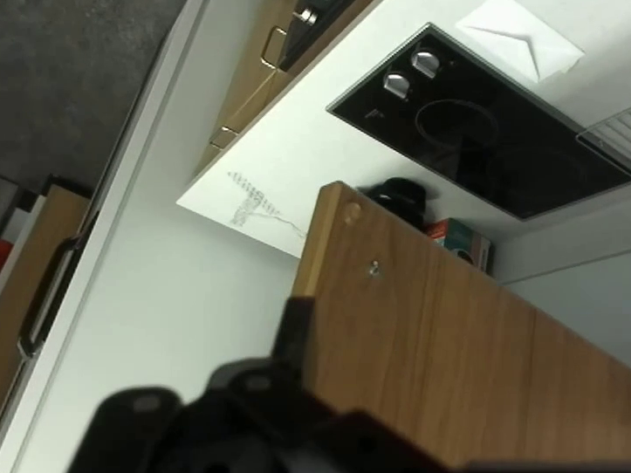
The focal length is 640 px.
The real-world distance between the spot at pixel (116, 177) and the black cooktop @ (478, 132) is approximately 4 feet.
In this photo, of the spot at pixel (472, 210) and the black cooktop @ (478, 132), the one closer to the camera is the black cooktop @ (478, 132).
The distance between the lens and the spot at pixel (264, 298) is 6 feet.
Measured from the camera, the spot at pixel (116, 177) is 6 feet away.
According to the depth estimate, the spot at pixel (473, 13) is 3 feet from the camera.
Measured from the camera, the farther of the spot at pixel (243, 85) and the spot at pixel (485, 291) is the spot at pixel (243, 85).
